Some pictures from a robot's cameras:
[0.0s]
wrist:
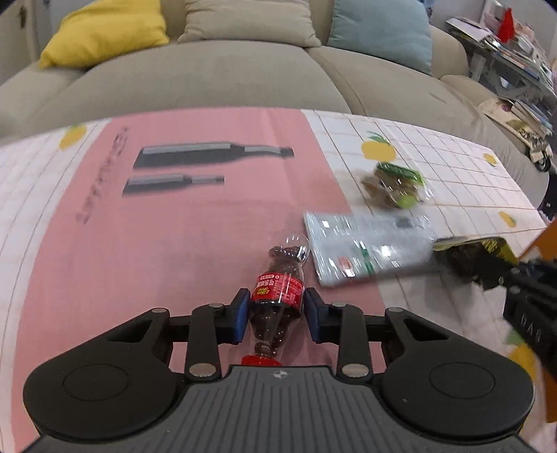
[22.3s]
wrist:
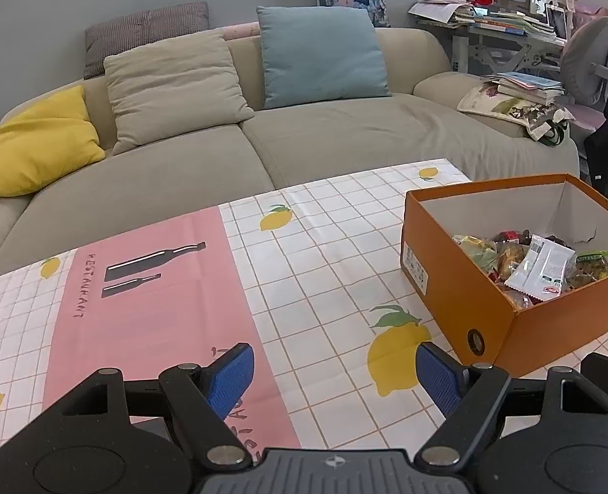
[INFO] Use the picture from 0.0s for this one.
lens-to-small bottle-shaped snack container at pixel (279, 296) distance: 0.133 metres
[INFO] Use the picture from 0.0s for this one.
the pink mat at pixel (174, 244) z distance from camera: 0.191 metres
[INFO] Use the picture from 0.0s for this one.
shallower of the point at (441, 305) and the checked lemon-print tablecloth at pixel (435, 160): the point at (441, 305)
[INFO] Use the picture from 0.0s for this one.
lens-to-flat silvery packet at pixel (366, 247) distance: 0.209 metres
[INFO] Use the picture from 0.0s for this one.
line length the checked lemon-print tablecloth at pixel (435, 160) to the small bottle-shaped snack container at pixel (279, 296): 0.349 metres
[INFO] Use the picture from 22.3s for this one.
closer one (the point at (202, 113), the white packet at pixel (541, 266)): the white packet at pixel (541, 266)
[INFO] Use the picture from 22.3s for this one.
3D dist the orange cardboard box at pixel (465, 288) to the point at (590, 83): 1.306 metres
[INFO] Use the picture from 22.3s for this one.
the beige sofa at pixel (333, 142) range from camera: 0.868 metres
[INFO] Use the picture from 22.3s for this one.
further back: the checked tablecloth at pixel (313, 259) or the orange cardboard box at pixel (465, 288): the checked tablecloth
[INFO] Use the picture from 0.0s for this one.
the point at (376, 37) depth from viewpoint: 0.718 metres
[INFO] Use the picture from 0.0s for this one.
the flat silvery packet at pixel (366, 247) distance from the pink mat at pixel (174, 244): 0.155 metres
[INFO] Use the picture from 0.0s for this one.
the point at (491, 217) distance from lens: 0.275 metres
